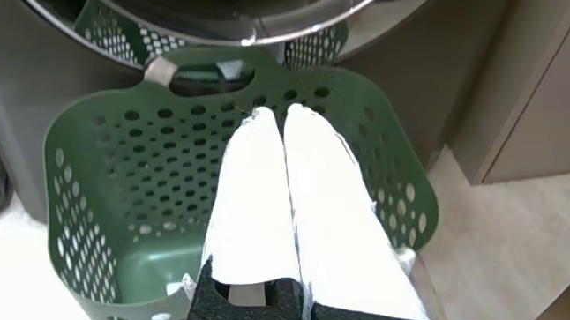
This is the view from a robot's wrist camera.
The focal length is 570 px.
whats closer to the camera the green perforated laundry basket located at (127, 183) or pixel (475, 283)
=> The green perforated laundry basket located at (127, 183)
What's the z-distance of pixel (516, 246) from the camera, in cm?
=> 93.3 cm
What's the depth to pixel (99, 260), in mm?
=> 724 mm
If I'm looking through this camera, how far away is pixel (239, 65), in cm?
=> 64.6 cm
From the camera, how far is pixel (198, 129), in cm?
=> 70.6 cm
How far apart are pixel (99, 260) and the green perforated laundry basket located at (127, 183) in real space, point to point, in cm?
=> 10.5 cm
